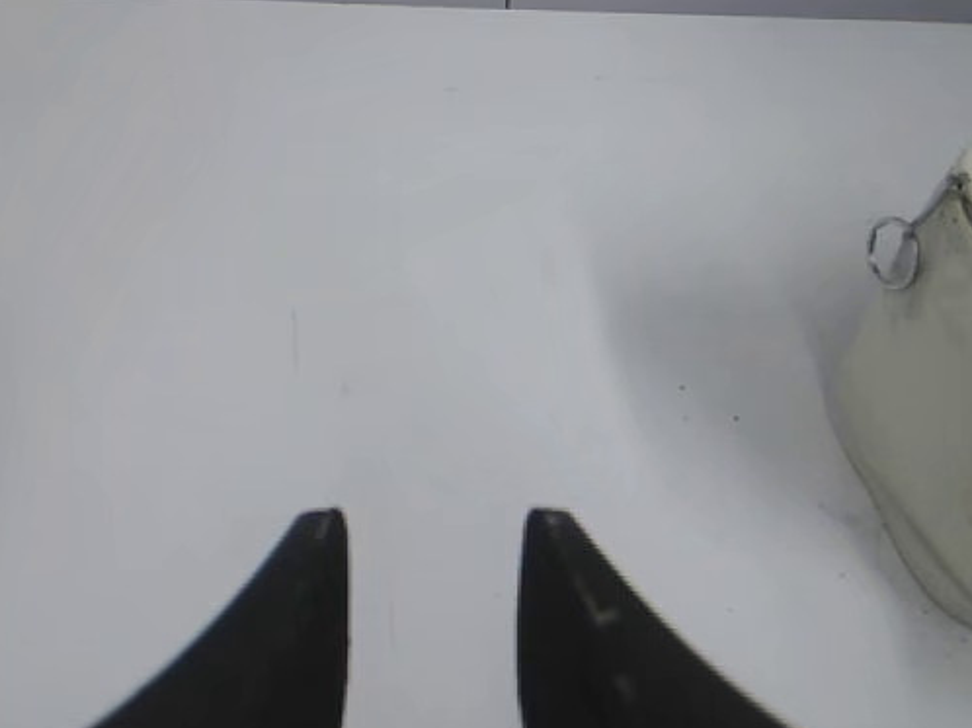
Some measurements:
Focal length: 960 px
The along-axis distance from the fingertips to the bag at [959, 449] works out to 22.9cm.
The side of the gripper that the bag at [959, 449] is on is the right.
